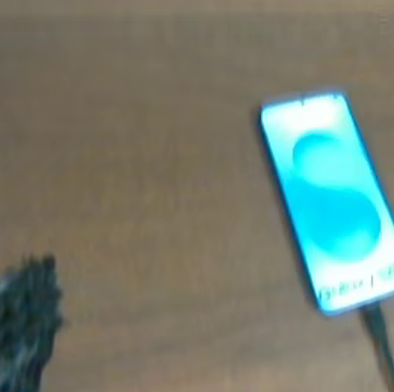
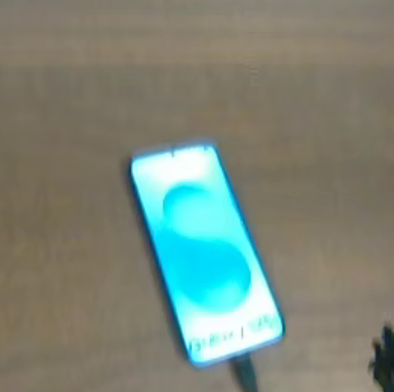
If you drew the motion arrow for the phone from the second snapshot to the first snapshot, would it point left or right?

right

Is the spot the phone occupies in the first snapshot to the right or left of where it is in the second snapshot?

right

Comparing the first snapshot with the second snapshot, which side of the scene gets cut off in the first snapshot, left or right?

right

